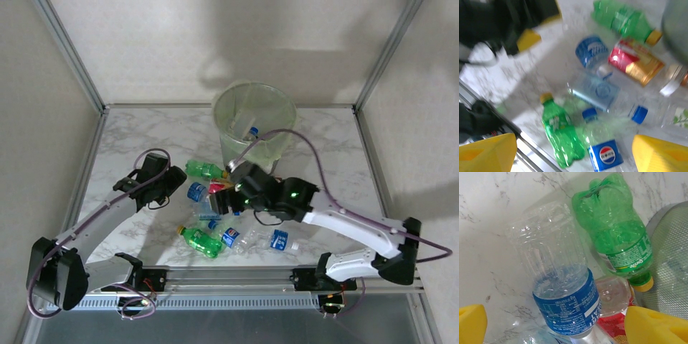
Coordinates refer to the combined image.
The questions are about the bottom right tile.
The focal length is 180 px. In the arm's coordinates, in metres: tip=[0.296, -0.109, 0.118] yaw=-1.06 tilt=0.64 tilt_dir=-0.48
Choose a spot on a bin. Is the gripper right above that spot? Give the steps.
Bin: pixel (679, 250)
Spot straight below the gripper: (500, 269)
Error right in the image ≈ 0.215 m
Error up in the image ≈ 0.016 m
Image right, in the arm's axes = (cos(yaw), sin(yaw)) = (cos(-1.06), sin(-1.06)) = (0.489, -0.872)
Image up, in the arm's axes = (-sin(yaw), cos(yaw)) = (0.872, 0.489)
Move = error right × image right + error up × image up = 0.215 × (0.489, -0.872) + 0.016 × (0.872, 0.489) = (0.119, -0.180) m
New position = tip + move = (0.296, -0.109) + (0.119, -0.180) = (0.415, -0.289) m
Distance to move = √(0.119² + (-0.180)²) = 0.216 m
Lined up (within 0.02 m)? 0.216 ≥ 0.02, so no
